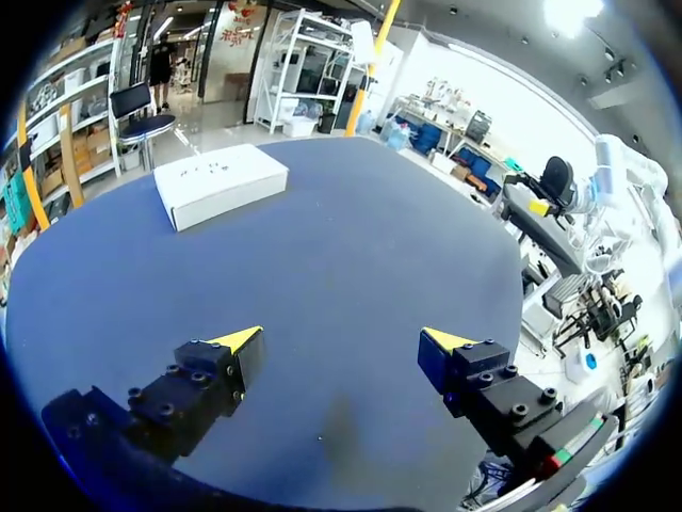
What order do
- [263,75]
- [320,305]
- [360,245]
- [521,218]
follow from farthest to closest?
1. [263,75]
2. [521,218]
3. [360,245]
4. [320,305]

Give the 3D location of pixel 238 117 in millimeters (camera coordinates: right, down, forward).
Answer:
(-1720, -2184, 2946)

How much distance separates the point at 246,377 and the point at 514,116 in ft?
16.602

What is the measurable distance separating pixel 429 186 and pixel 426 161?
3.652 meters

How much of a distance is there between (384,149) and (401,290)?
594 mm

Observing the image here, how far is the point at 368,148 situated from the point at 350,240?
1.537ft

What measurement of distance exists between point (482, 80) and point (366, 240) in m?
5.049

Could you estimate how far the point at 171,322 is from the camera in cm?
16.4

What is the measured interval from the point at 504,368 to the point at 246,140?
2.958m

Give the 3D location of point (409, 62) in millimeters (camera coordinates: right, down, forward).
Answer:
(1338, -3771, 3184)

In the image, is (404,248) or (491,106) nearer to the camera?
(404,248)

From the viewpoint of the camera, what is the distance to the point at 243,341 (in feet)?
0.290

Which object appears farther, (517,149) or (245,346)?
(517,149)

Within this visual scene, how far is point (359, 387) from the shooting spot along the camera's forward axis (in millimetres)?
179

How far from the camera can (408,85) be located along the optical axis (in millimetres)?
3677

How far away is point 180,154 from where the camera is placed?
182.9cm

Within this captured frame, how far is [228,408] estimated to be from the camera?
0.062 meters

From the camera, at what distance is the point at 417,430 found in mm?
155

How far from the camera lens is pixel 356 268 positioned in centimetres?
28.6

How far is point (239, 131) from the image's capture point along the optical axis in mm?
2522

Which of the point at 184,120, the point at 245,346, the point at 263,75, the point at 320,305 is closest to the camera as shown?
the point at 245,346

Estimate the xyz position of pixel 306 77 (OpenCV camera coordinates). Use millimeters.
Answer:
(-519, -2466, 2480)

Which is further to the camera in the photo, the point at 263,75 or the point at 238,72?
the point at 238,72
